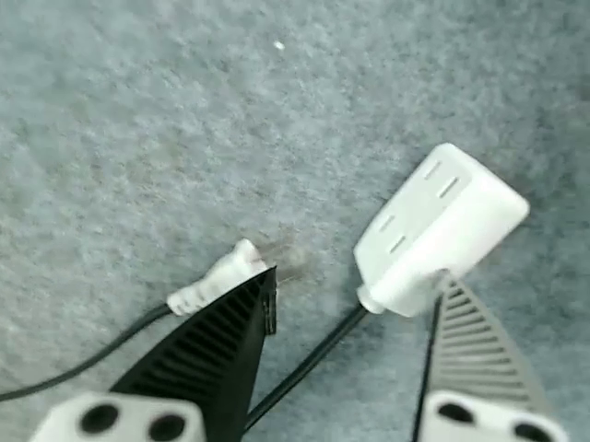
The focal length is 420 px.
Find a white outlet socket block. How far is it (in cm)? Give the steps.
Position in the image: (442, 230)
Edge pixels: (375, 303), (490, 170)
Size in the image = √((490 - 375)² + (303 - 170)²) = 176 px
Physical size ≈ 5.1 cm
Depth = focal length · physical size / size in the image = 420 · 5.1 / 176 = 12.2 cm
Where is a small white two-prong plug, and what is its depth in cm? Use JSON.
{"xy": [221, 277], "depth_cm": 14.7}
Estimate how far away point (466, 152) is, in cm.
13.2
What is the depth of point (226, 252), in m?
0.15
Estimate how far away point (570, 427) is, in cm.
17.6
